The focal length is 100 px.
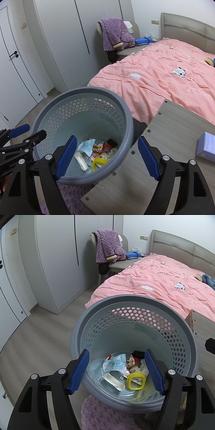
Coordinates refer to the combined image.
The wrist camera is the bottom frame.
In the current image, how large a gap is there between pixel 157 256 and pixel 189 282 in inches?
40.38

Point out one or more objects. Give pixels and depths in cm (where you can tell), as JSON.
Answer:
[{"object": "purple fuzzy rug", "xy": [100, 413], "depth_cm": 22.7}, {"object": "yellow ring lid", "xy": [135, 381]}, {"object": "light blue wipes packet", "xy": [115, 363], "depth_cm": 33.4}, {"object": "white wrapper", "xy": [114, 381], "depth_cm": 30.9}, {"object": "grey perforated trash basket", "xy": [179, 321], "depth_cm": 20.7}]

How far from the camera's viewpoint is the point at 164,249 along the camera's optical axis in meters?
1.390

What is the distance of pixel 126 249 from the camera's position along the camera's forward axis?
1.500 metres

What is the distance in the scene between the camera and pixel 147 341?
13.00 inches

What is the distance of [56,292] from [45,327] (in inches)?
17.04

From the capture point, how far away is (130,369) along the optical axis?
13.70 inches

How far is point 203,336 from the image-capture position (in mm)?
185

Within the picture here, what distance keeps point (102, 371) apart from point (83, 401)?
487 mm

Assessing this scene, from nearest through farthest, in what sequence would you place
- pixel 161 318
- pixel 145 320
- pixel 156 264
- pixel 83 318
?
pixel 83 318 < pixel 161 318 < pixel 145 320 < pixel 156 264

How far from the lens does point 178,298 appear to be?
1.459 feet

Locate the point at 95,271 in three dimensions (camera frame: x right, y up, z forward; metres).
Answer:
(-0.215, 0.839, 1.511)

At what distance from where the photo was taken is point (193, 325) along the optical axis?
21.4cm

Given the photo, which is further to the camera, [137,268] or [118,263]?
[118,263]

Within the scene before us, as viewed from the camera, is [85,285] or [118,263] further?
[85,285]

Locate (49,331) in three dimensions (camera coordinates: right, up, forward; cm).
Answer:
(-67.4, -9.1, 104.1)

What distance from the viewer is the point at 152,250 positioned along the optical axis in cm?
155.5

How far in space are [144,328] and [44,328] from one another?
1.177m
